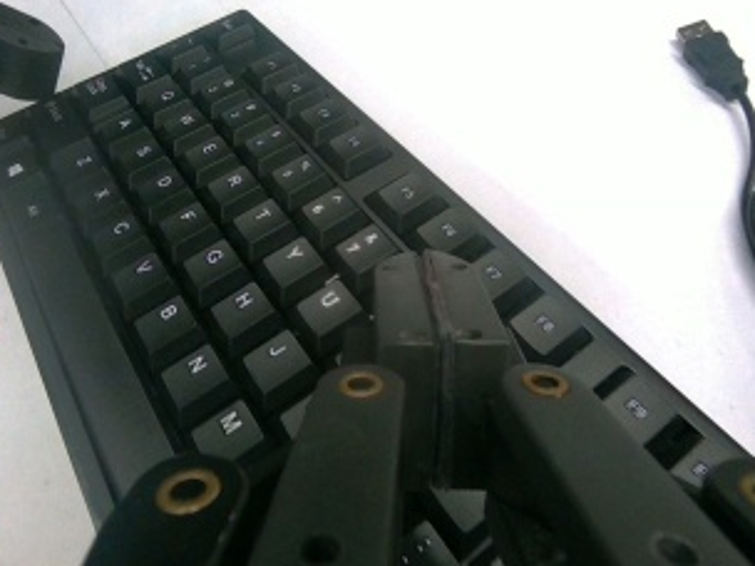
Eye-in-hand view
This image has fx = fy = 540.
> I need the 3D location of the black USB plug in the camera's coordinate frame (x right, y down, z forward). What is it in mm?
(140, -86, 220)
